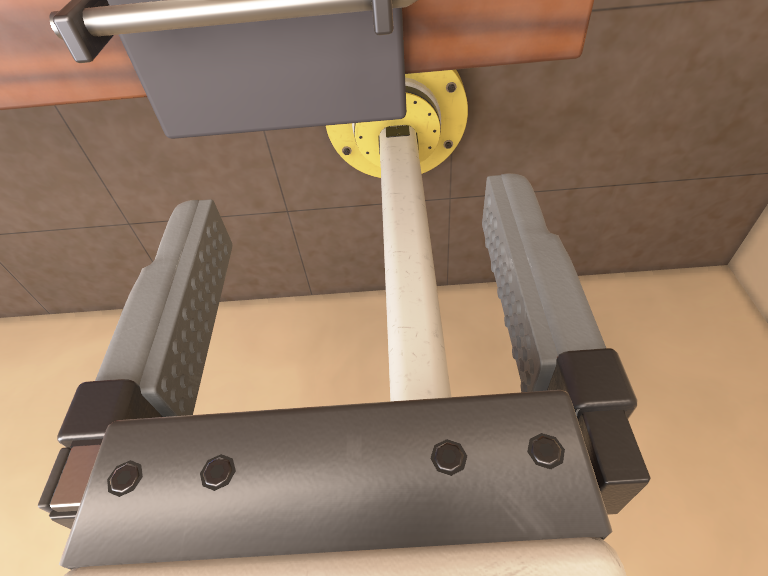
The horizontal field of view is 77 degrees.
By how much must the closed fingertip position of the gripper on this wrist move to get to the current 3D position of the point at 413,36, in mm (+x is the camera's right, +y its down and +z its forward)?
(32, -182, 261)

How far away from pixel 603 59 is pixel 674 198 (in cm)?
56.6

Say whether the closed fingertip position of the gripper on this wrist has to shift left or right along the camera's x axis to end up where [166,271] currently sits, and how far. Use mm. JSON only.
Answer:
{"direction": "left", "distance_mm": 39}

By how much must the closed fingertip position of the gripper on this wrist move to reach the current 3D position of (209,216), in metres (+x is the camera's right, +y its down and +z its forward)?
(-0.035, 0.003, -0.009)

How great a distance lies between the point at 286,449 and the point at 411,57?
39.9 cm

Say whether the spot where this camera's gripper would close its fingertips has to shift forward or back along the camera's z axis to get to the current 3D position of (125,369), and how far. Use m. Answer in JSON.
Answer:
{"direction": "back", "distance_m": 0.039}

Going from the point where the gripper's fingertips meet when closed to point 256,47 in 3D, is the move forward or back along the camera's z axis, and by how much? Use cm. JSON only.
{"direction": "forward", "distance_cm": 25.2}

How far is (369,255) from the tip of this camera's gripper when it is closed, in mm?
1520

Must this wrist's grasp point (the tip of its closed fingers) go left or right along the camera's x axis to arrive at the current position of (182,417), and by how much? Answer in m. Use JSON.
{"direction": "left", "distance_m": 0.022}

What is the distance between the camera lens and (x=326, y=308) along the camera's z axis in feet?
5.725

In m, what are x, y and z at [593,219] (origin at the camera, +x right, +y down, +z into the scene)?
(0.672, -0.220, 1.552)

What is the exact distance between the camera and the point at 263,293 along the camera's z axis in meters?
1.776

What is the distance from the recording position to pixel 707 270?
1725mm

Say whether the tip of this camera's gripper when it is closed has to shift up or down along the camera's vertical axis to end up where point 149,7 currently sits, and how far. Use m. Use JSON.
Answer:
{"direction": "up", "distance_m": 0.151}

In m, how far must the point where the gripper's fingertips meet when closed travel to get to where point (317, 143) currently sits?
1.257

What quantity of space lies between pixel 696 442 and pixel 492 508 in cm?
157.6

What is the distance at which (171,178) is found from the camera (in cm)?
138.8

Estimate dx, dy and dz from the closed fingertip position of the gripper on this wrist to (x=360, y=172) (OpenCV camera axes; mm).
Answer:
(-59, -311, 1263)

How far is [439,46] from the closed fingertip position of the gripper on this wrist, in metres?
0.325

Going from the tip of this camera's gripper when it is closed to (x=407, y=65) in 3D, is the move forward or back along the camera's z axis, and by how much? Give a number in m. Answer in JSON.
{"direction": "forward", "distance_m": 0.278}
